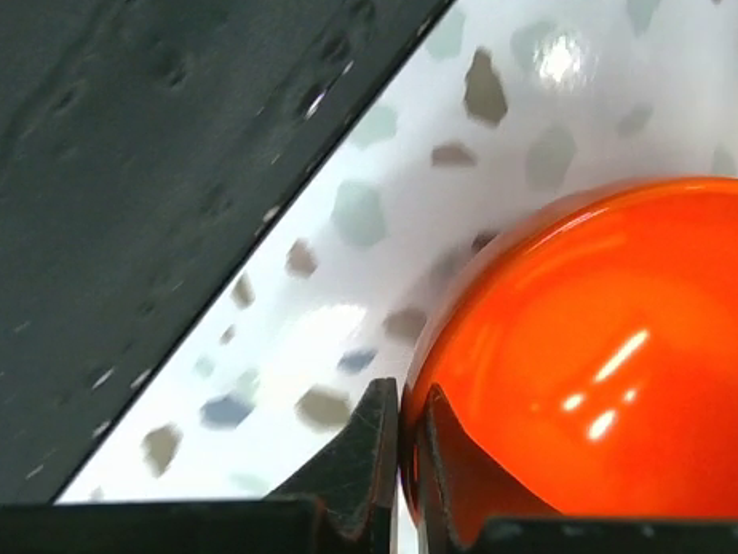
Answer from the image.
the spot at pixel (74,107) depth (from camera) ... 0.17 m.
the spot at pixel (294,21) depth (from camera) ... 0.17 m.
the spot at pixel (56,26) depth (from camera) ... 0.17 m.
